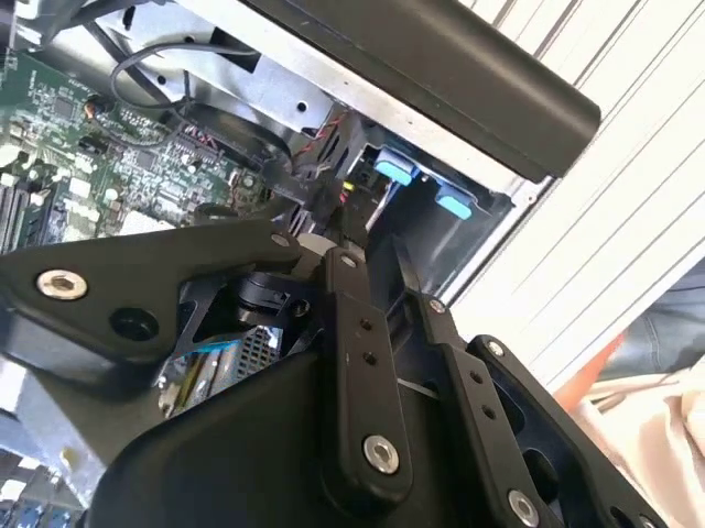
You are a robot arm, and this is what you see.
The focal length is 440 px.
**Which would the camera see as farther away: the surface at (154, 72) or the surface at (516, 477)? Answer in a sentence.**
Of the surface at (154, 72) and the surface at (516, 477), the one with the larger depth is the surface at (154, 72).

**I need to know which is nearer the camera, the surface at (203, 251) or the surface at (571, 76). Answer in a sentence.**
Looking at the surface at (203, 251) and the surface at (571, 76), the camera sits closer to the surface at (203, 251).

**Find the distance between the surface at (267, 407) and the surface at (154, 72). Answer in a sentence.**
As the crow flies, the surface at (267, 407) to the surface at (154, 72) is 29.8 cm.

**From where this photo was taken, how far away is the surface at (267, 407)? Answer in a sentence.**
The surface at (267, 407) lies at roughly 7.2 cm from the camera.

